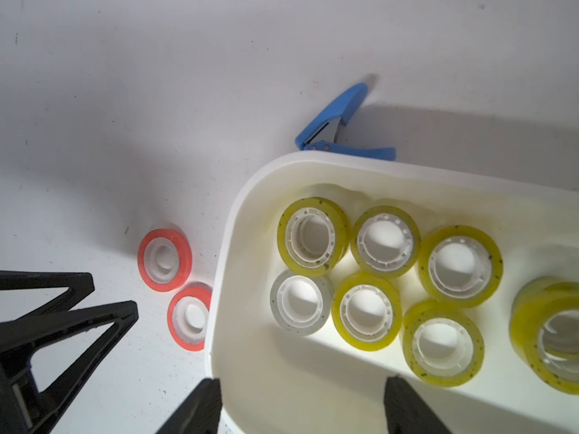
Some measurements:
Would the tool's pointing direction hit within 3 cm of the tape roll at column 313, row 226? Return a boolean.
true

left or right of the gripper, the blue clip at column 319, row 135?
right

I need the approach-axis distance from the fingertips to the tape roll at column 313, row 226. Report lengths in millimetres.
117 mm

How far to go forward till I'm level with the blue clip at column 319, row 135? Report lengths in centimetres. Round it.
14 cm

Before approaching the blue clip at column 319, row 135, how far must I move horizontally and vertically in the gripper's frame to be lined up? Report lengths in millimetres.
right by 13 mm / up by 63 mm

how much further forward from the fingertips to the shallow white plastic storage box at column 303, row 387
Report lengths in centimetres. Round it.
8 cm

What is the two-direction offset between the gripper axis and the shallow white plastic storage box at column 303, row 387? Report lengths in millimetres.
right by 2 mm / down by 104 mm

